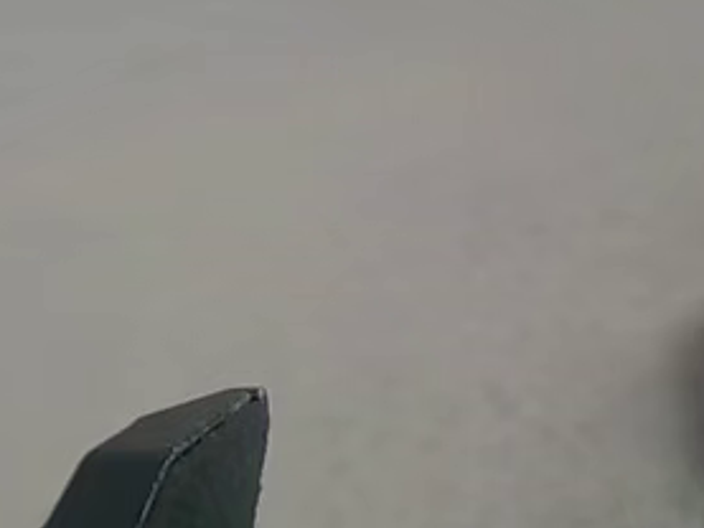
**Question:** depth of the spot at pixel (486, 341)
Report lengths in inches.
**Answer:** About 8.4 inches.

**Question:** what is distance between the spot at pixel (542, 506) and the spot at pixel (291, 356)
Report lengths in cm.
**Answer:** About 6.5 centimetres.

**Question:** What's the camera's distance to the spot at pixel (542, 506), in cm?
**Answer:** About 17.6 centimetres.

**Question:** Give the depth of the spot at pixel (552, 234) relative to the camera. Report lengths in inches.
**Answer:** About 9.6 inches.

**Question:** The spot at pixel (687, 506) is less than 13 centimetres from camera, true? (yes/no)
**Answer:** No.

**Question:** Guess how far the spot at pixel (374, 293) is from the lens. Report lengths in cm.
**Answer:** About 22.9 centimetres.

